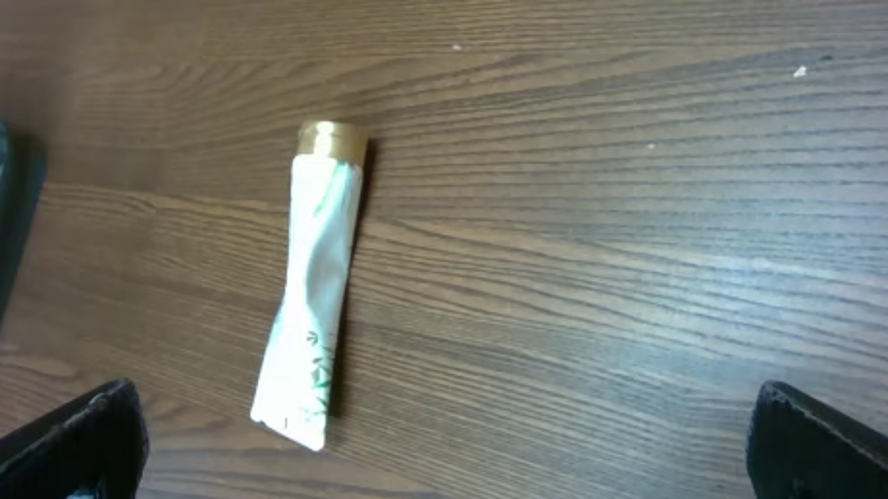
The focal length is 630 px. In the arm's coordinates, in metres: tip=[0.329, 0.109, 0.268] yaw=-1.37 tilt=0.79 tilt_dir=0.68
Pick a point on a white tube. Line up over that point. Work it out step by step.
White tube: at (326, 170)
Where the gripper would land: (661, 365)
Error right in the picture ≈ -0.199 m
Error up in the picture ≈ 0.123 m
Picture right, in the arm's axes = (cos(yaw), sin(yaw)) = (cos(-1.37), sin(-1.37)) = (0.199, -0.980)
Picture up, in the arm's axes = (-sin(yaw), cos(yaw)) = (0.980, 0.199)
Move = error right * picture right + error up * picture up = -0.199 * (0.199, -0.980) + 0.123 * (0.980, 0.199) = (0.081, 0.219) m
Target = tip + move = (0.329, 0.109) + (0.081, 0.219) = (0.410, 0.328) m
Length of the move = sqrt(0.081^2 + 0.219^2) = 0.233 m
Lined up already (within 0.02 m)? 0.233 >= 0.02, so no
